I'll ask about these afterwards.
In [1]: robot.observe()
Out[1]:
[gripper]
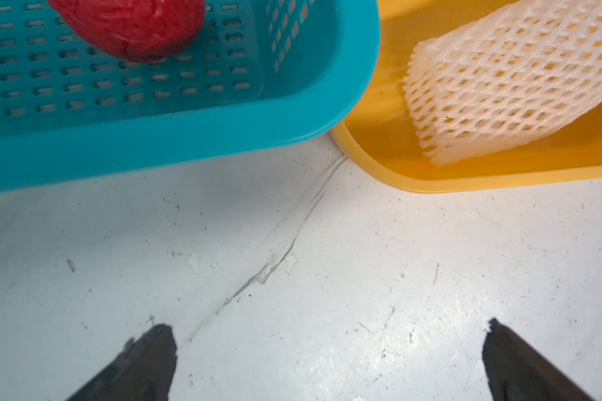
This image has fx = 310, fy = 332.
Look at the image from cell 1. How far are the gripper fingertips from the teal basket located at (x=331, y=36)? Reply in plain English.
I'd put it at 3.5 inches.
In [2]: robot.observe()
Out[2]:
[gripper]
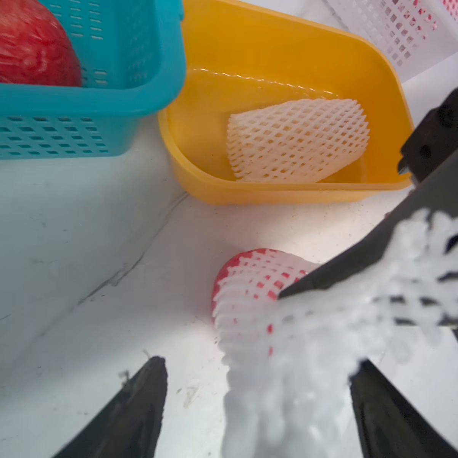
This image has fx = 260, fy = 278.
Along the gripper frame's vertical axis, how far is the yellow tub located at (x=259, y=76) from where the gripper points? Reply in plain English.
Moving 3.8 inches up aligns it.
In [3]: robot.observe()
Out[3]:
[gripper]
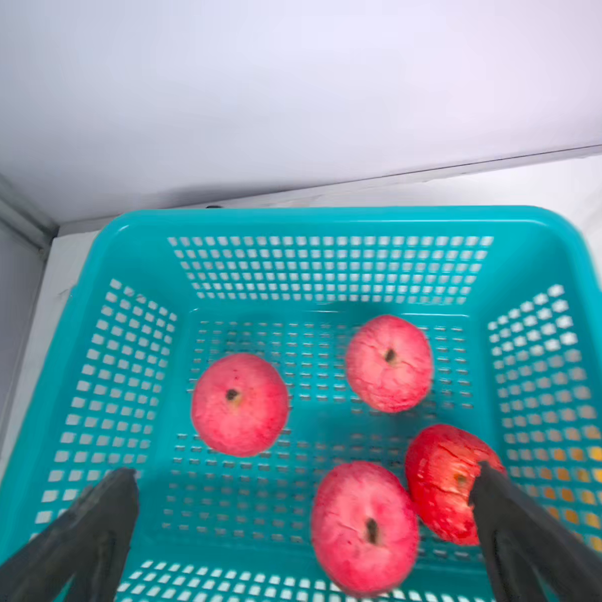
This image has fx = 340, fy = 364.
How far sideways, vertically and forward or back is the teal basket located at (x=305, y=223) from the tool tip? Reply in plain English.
The teal basket located at (x=305, y=223) is 0.1 inches to the left, 0.8 inches up and 7.2 inches forward.
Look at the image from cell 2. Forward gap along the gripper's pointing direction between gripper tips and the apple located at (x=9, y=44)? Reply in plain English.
About 4.8 inches.
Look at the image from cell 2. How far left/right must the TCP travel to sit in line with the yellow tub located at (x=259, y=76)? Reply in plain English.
It's 0.1 inches to the left.
